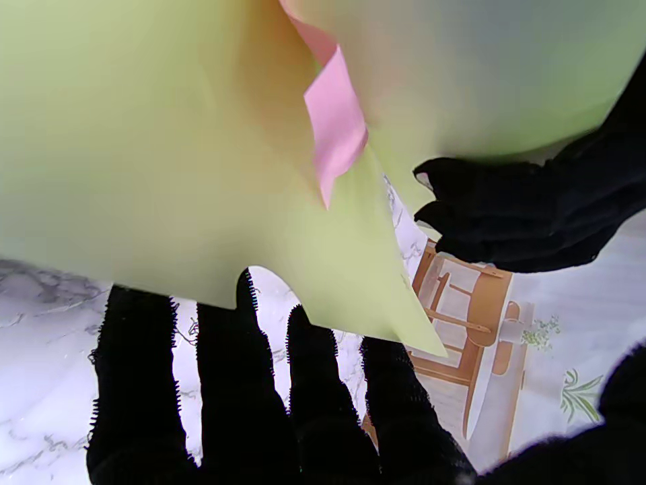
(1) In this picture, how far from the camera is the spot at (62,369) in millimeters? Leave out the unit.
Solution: 161
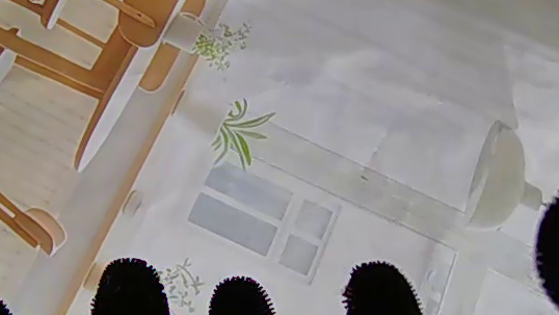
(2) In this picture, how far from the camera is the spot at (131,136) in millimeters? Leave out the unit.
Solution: 608
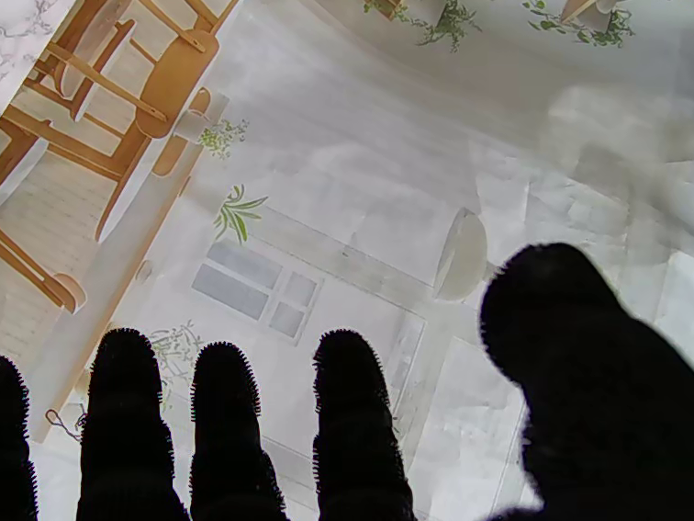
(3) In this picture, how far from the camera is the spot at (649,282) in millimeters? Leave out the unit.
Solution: 871
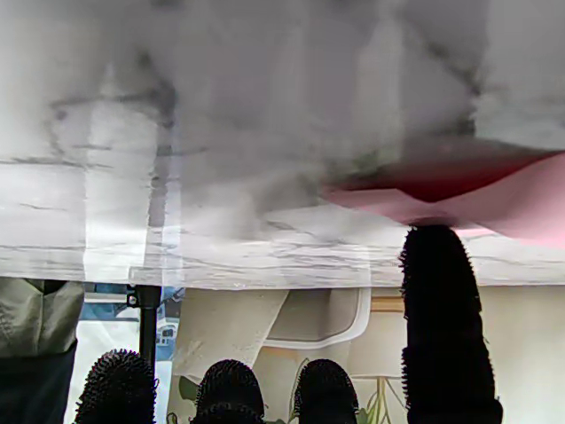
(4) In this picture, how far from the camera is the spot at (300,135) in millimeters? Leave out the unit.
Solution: 74
